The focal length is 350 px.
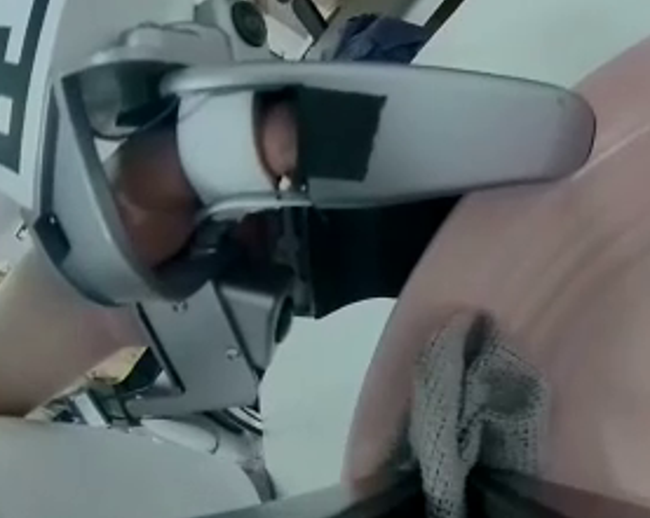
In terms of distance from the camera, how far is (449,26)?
281 millimetres

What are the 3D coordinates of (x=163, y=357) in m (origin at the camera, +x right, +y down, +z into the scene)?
(-0.055, 0.031, 0.120)

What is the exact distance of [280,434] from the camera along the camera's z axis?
0.246m

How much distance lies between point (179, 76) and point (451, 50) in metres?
0.251

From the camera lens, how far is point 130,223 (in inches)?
3.55

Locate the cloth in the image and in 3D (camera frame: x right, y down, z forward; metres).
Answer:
[465,416], at (0.040, 0.047, 0.093)

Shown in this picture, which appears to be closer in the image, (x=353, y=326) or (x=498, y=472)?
(x=498, y=472)

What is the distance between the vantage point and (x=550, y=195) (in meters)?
0.088

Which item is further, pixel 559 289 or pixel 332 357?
pixel 332 357

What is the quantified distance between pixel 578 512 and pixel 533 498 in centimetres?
1.2

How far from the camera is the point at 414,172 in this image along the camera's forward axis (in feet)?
0.241

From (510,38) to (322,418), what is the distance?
26.4cm

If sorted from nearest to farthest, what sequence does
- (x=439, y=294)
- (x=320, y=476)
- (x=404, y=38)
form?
(x=439, y=294), (x=320, y=476), (x=404, y=38)

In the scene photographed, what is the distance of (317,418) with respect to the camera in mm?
209

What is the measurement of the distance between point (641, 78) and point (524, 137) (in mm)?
43

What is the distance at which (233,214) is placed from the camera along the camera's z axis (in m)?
0.094

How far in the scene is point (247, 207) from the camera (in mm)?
90

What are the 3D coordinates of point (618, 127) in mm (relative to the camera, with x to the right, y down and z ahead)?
(76, -39, 72)
